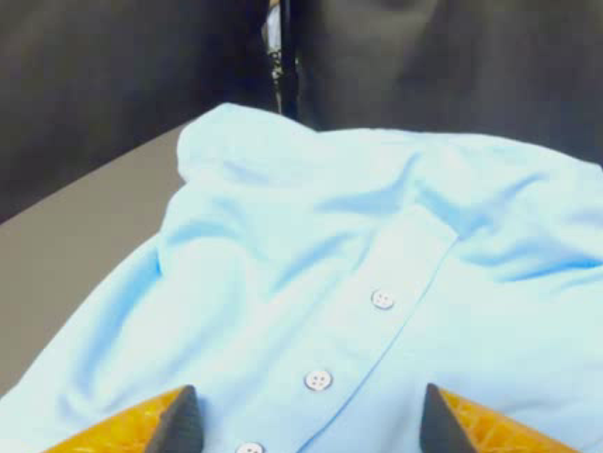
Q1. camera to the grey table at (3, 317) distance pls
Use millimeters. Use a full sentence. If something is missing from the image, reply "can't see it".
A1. From the viewpoint of this photo, the grey table at (3, 317) is 200 millimetres away.

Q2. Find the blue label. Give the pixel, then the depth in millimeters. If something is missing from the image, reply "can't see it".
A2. can't see it

